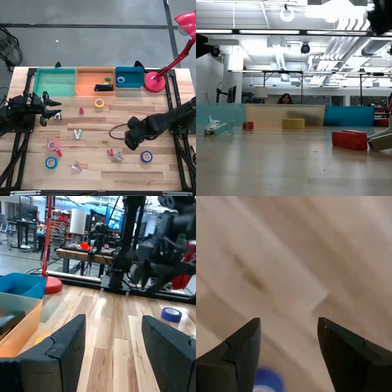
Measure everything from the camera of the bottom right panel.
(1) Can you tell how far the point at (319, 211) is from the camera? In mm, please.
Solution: 192 mm
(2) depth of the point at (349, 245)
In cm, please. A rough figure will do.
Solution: 20 cm
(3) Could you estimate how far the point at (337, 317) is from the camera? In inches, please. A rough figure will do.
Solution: 9 in
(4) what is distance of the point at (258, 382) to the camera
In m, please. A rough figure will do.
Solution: 0.20 m
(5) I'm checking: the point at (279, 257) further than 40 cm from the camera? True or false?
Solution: false
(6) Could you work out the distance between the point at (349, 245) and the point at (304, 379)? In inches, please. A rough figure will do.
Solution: 7 in
